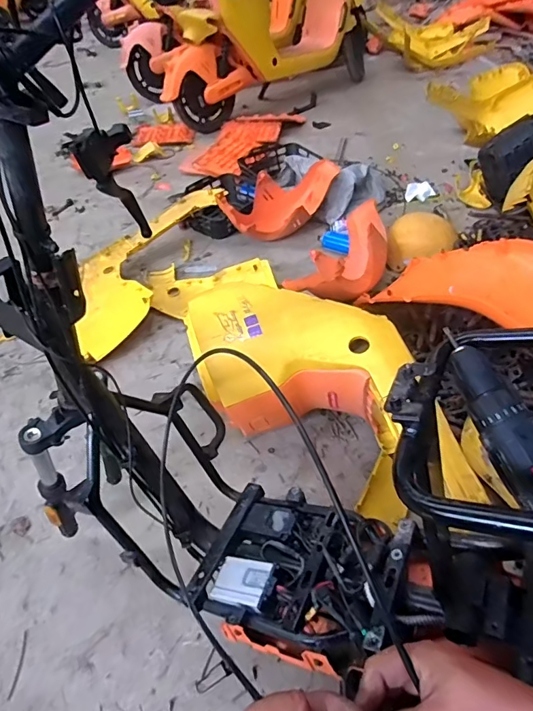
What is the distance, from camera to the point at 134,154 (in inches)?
90.49

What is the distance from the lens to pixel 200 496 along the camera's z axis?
3.411 feet

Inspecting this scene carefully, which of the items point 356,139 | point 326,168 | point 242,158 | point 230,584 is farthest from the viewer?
point 356,139

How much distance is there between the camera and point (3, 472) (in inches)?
43.43

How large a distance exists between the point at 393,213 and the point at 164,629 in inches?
62.79

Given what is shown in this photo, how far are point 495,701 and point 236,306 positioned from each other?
2.737 ft

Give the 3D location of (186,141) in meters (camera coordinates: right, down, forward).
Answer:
(-0.421, -1.131, 2.429)

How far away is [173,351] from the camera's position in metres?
1.35

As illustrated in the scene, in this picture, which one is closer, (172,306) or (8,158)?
(8,158)

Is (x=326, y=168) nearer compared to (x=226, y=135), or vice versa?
(x=326, y=168)

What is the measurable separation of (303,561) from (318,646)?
4.82 inches

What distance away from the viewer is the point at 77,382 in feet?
2.08

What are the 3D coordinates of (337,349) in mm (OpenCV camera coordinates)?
(145, -12, 938)

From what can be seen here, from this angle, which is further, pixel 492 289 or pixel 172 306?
pixel 172 306

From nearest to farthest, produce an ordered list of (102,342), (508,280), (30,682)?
(30,682)
(508,280)
(102,342)

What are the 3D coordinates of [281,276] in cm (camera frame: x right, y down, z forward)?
(4.9, -26.4, 154.7)

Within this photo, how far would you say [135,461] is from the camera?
2.352ft

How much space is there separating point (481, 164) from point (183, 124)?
157.3 centimetres

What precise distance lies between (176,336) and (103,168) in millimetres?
911

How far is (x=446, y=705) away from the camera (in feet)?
1.07

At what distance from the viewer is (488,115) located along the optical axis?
6.673ft

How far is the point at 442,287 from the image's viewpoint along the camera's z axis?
1.12 m

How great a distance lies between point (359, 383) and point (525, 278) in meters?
0.59
